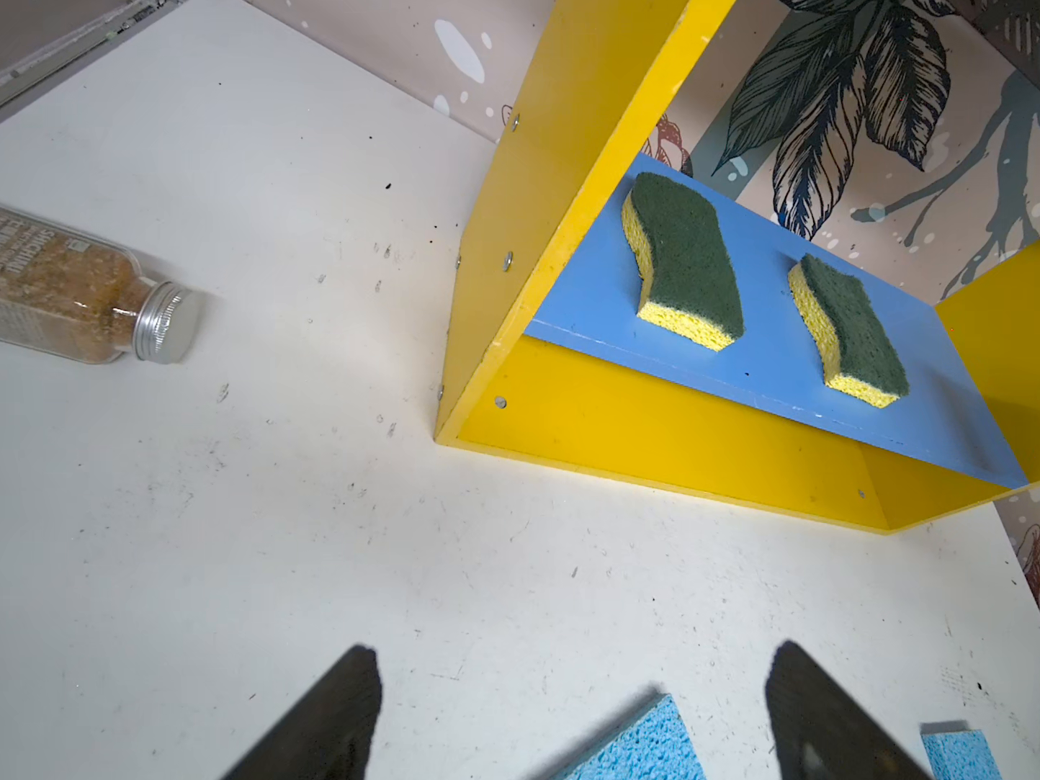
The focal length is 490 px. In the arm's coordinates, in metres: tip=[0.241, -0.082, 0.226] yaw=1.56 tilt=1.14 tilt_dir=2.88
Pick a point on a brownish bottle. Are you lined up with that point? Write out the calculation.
Brownish bottle: pixel (24, 272)
Spot straight below the gripper: (367, 723)
Error right in the picture ≈ -0.201 m
Error up in the picture ≈ 0.165 m
Picture right, in the arm's axes = (cos(yaw), sin(yaw)) = (cos(1.56), sin(1.56)) = (0.011, 1.000)
Picture up, in the arm's axes = (-sin(yaw), cos(yaw)) = (-1.000, 0.011)
Move = error right × picture right + error up × picture up = -0.201 × (0.011, 1.000) + 0.165 × (-1.000, 0.011) = (-0.167, -0.199) m
Goal = tip + move = (0.241, -0.082) + (-0.167, -0.199) = (0.074, -0.281) m
Distance to move = √((-0.167)² + (-0.199)²) = 0.260 m
Lined up (within 0.02 m)? 0.260 ≥ 0.02, so no
